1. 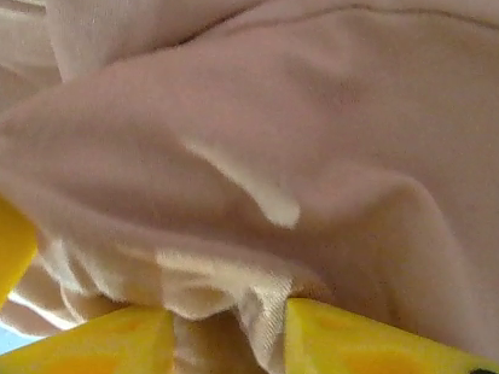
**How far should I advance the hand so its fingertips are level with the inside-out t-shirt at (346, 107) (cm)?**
1.1 centimeters more.

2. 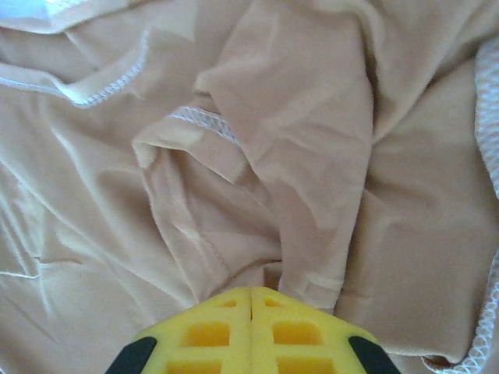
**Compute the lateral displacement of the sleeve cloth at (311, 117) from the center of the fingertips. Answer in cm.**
Should be 2.1 centimeters to the right.

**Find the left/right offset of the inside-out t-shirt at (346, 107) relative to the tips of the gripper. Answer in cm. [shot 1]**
About 2.1 centimeters to the right.

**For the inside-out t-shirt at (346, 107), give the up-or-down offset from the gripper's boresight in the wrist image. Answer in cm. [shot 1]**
Around 4.1 centimeters up, I think.

